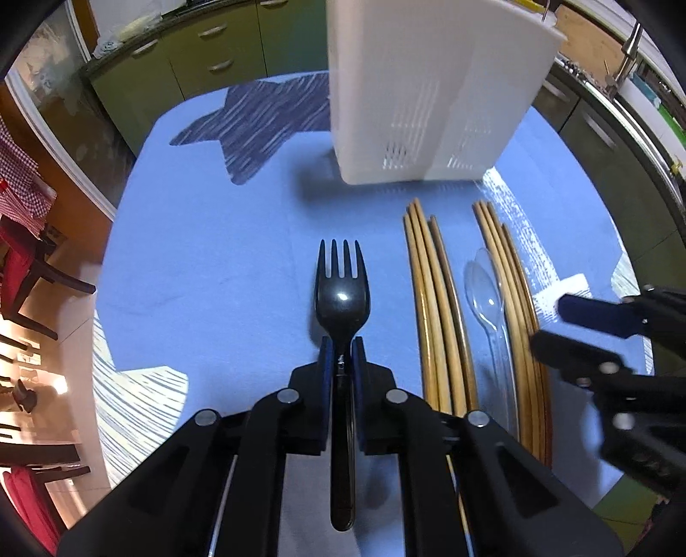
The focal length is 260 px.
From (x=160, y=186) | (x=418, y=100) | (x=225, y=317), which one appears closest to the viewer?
(x=418, y=100)

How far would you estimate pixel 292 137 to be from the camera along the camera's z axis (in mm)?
217

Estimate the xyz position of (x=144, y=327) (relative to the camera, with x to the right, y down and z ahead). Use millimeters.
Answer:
(-142, 34, 151)

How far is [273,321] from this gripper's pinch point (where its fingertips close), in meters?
0.05

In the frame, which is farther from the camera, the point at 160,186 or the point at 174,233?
the point at 160,186

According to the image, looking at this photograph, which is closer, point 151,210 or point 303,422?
point 303,422

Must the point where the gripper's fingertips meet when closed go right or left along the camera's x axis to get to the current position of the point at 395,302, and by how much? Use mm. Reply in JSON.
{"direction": "right", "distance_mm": 35}

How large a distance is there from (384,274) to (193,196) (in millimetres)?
170

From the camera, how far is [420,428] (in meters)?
0.06

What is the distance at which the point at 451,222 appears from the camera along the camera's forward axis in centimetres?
18.5

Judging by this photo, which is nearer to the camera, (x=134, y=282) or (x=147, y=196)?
(x=134, y=282)

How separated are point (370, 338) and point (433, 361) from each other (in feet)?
0.13

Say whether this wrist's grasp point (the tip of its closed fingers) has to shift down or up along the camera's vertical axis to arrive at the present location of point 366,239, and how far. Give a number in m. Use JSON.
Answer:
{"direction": "up", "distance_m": 0.063}

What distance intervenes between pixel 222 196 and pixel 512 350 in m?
0.25

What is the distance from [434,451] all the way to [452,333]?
114 mm

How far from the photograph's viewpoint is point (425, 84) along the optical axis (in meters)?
0.11

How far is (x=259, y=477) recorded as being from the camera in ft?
0.14

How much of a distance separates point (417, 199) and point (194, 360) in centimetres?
19.3

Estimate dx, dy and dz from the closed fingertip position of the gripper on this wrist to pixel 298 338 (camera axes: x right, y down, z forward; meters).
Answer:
(-0.024, -0.001, 0.022)

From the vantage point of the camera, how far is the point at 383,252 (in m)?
0.17

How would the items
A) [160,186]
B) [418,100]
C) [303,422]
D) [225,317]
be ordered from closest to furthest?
[303,422] < [418,100] < [225,317] < [160,186]

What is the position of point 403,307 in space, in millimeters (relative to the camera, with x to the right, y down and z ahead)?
(39, 16, 161)

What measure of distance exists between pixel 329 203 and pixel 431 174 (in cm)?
8.6

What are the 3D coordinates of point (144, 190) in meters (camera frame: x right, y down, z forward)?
(-0.196, -0.091, 0.199)

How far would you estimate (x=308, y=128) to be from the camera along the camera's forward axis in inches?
8.74

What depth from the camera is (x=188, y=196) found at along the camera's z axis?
192 mm

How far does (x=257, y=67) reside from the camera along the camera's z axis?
1.03 metres
